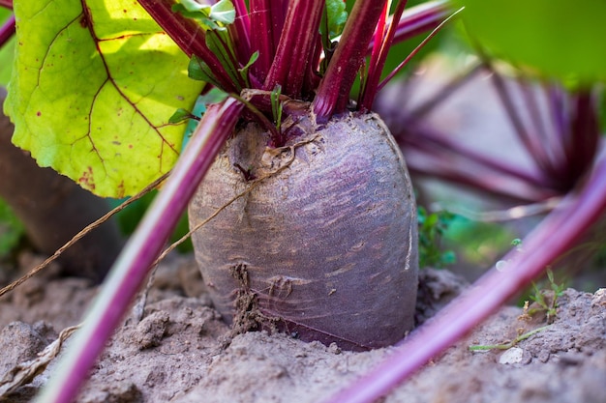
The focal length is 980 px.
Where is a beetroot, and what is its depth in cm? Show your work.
Position in the image: (312, 232)
Edges: (232, 137), (401, 338)
Size in the image = √((401 − 232)² + (338 − 137)²) = 263 px
Physical size ≈ 10.0 cm
Depth = focal length × physical size / size in the image = 980 × 10.0 / 263 = 37.3 cm
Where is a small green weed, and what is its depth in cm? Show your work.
Position in the image: (434, 239)
Edges: (432, 213), (436, 267)
Size in the image = √((436 − 432)² + (267 − 213)²) = 54 px
Physical size ≈ 2.6 cm
Depth = focal length × physical size / size in the image = 980 × 2.6 / 54 = 47.2 cm
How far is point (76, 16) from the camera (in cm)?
38.9
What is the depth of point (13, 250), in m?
0.534
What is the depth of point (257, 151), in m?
0.372
